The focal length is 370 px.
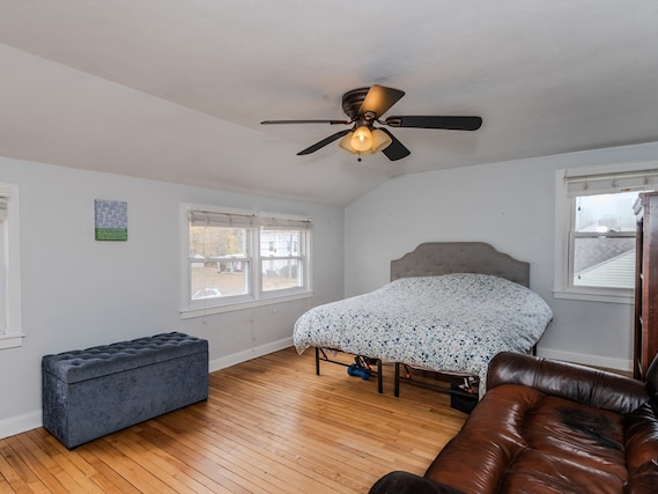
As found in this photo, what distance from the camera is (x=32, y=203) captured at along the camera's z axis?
2738mm

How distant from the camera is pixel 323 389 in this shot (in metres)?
3.59

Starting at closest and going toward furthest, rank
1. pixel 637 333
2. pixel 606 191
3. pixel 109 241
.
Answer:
1. pixel 637 333
2. pixel 109 241
3. pixel 606 191

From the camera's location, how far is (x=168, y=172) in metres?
3.48

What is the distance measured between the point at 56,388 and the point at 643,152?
5.86 metres

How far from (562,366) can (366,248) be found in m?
3.86

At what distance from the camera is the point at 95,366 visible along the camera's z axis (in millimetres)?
2548

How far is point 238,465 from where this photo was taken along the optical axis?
233cm

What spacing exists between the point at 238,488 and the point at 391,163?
155 inches

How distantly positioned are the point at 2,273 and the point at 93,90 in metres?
1.53

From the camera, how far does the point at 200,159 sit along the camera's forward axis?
3.47 metres

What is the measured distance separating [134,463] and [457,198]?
15.1ft

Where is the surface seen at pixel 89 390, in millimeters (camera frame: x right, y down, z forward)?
(-1695, 1015, 2518)

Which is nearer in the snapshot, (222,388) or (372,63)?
(372,63)

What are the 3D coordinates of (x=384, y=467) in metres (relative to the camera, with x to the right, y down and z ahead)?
(0.35, 1.40, 2.34)

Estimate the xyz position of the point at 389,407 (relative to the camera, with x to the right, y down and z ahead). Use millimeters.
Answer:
(517, 1399, 3205)

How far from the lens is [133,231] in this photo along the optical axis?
3.37m

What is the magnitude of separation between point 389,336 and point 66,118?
9.75 ft

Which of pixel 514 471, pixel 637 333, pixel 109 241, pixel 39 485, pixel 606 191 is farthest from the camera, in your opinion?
pixel 606 191

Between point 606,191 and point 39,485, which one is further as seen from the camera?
point 606,191

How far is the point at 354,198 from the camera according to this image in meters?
5.90

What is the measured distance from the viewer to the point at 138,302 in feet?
11.1
